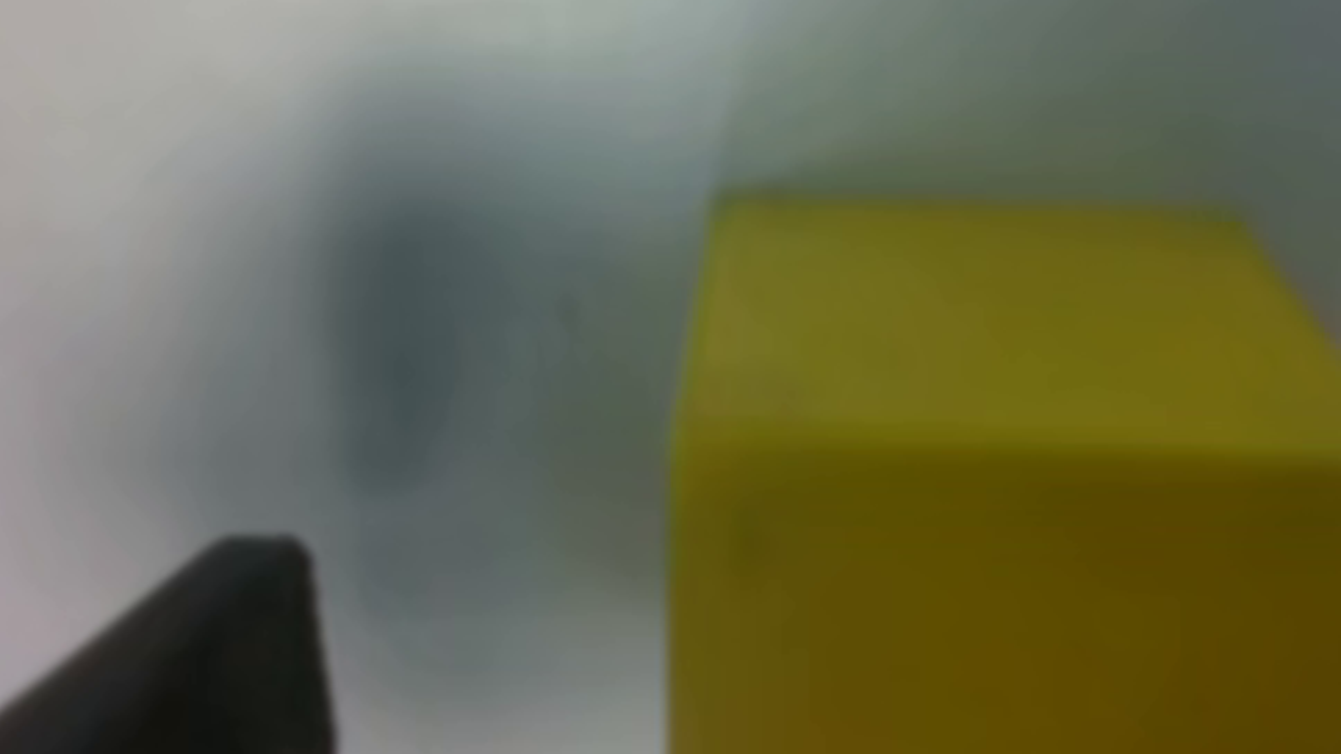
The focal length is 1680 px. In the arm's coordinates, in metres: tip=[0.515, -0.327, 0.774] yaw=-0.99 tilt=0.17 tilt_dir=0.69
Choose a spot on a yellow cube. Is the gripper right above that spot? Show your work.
Yellow cube: pixel (1018, 514)
Where the gripper would land: (849, 600)
Offset right in the picture ≈ 0.008 m
Offset up in the picture ≈ 0.019 m
Picture right, in the arm's axes = (cos(yaw), sin(yaw)) = (cos(-0.99), sin(-0.99)) = (0.549, -0.836)
Picture up, in the arm's axes = (-sin(yaw), cos(yaw)) = (0.836, 0.549)
Move = offset right × picture right + offset up × picture up = 0.008 × (0.549, -0.836) + 0.019 × (0.836, 0.549) = (0.020, 0.004) m
Target = tip + move = (0.515, -0.327) + (0.020, 0.004) = (0.535, -0.323) m
Distance to move = √(0.020² + 0.004²) = 0.02040 m
Lined up (within 0.02 m)? 0.02040 ≥ 0.02, so no
